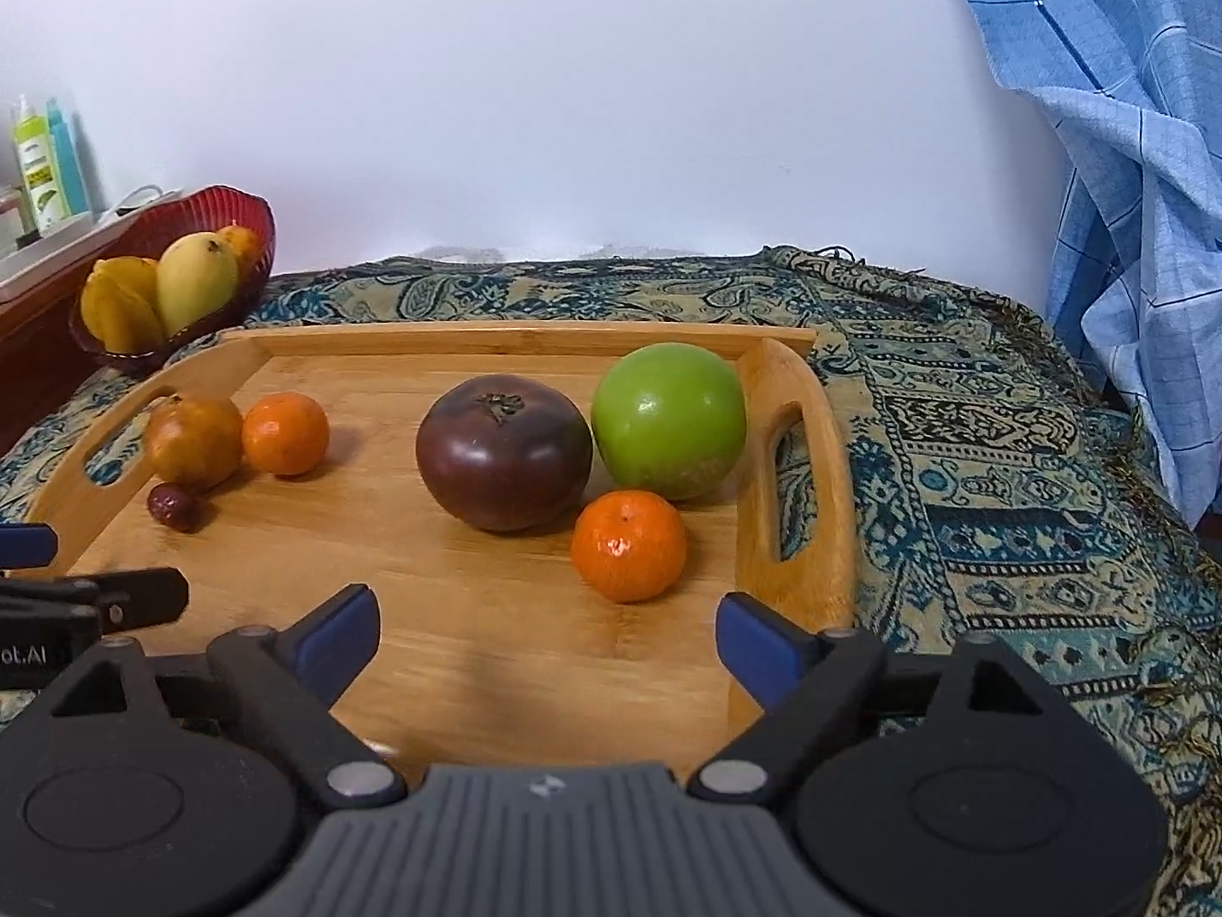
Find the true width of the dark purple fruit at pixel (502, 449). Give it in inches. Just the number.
2.5
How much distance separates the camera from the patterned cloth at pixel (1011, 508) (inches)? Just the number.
8.9
